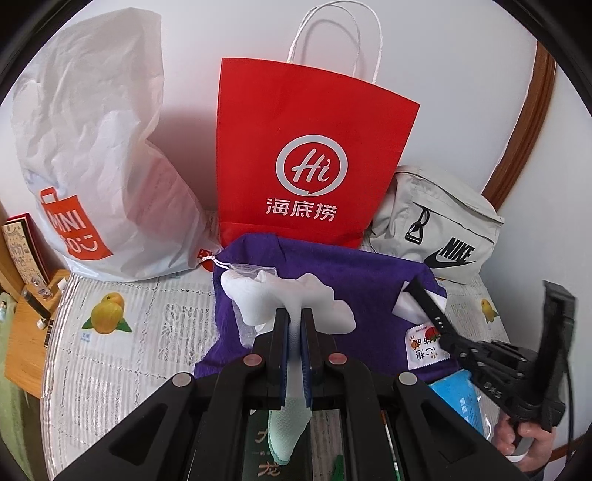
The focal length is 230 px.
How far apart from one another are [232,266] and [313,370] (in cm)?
21.5

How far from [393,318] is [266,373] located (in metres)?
0.297

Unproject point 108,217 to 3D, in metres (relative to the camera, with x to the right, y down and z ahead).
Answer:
(-0.168, -0.037, 0.156)

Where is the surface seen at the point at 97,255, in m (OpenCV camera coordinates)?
(-0.218, -0.002, 0.184)

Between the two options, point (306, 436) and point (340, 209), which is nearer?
point (306, 436)

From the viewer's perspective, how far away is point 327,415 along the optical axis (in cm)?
21.6

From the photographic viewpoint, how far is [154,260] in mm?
245

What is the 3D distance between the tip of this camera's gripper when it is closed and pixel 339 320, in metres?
0.032

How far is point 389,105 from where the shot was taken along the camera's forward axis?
0.638 ft

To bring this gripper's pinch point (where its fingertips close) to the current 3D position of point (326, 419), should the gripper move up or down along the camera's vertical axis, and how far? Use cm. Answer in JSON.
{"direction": "down", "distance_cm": 15.3}

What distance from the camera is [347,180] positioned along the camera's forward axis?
0.268 metres

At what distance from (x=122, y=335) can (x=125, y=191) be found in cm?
18.5

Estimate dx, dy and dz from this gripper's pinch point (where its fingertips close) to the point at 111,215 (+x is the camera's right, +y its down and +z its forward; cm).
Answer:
(-16.5, -7.2, 2.6)

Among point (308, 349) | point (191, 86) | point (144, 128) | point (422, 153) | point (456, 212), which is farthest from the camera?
point (422, 153)

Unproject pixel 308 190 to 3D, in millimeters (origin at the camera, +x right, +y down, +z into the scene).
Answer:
(20, -84, 277)

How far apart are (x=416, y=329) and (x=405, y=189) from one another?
22.6cm

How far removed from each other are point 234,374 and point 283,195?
24.3 cm

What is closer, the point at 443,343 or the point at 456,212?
the point at 443,343

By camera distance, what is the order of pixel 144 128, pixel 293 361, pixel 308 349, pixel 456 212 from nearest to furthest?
pixel 308 349 < pixel 293 361 < pixel 144 128 < pixel 456 212

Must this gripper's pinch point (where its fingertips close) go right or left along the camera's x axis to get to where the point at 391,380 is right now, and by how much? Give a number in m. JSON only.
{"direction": "right", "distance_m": 0.036}

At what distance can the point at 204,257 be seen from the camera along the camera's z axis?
0.317 m

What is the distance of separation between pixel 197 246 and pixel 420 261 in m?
0.378

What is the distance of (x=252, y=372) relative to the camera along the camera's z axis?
7.2 centimetres

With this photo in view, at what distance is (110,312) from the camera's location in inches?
9.08

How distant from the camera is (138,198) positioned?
17.3 centimetres

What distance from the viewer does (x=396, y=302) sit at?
0.309 m

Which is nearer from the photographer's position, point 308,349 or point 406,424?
point 406,424
